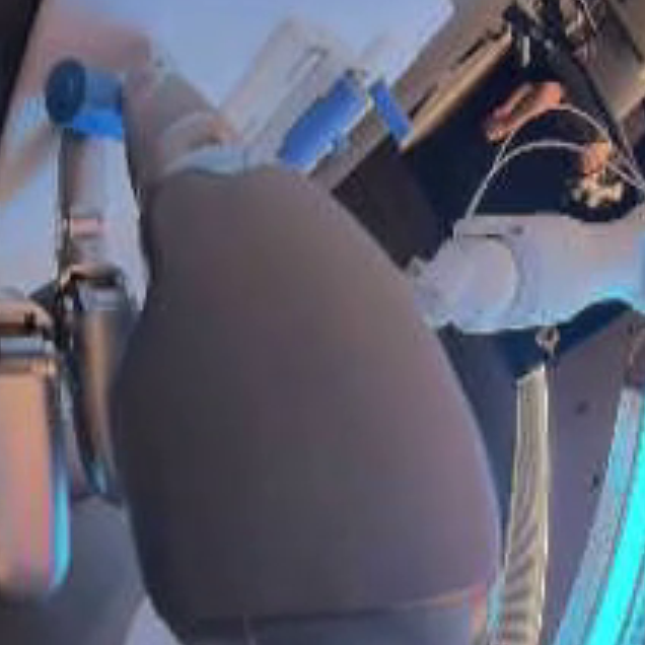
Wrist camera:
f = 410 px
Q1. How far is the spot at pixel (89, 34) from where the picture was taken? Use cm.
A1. About 8.1 cm

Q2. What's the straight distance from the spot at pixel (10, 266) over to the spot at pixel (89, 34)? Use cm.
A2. About 9.9 cm

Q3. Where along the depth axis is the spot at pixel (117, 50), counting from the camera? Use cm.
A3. About 9.3 cm

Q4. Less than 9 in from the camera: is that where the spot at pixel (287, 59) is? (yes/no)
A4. Yes

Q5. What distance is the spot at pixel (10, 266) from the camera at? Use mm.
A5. About 135 mm

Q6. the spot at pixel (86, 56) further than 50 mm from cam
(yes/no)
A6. Yes

